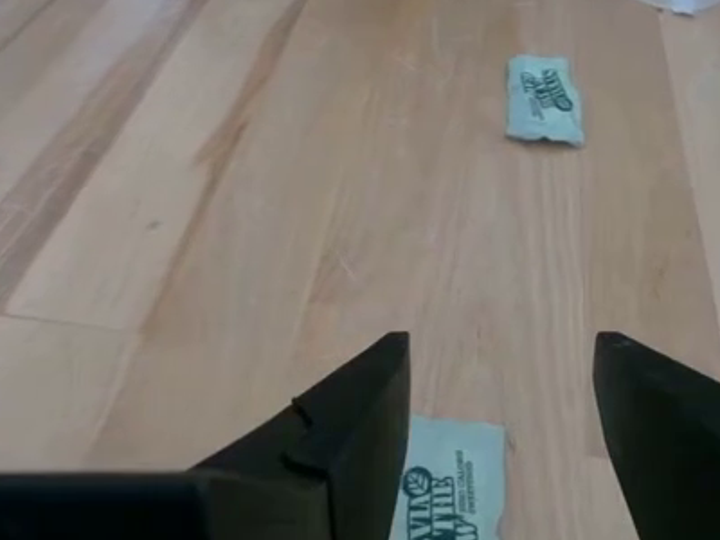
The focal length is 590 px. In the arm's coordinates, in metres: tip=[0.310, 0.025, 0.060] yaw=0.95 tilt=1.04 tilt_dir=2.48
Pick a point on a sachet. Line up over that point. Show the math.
Sachet: at (450, 513)
Going straight down, the gripper lands at: (459, 486)
Offset right in the image ≈ -0.002 m
Offset up in the image ≈ -0.008 m
Image right, in the arm's axes = (cos(yaw), sin(yaw)) = (cos(0.95), sin(0.95)) = (0.582, 0.813)
Image up, in the arm's axes = (-sin(yaw), cos(yaw)) = (-0.813, 0.582)
Move = offset right × image right + offset up × image up = -0.002 × (0.582, 0.813) + (-0.008) × (-0.813, 0.582) = (0.005, -0.006) m
Target = tip + move = (0.310, 0.025) + (0.005, -0.006) = (0.315, 0.019) m
Distance to move = √(0.005² + (-0.006)²) = 0.008 m
Lined up before the move (within 0.02 m)? 0.008 < 0.02, so yes
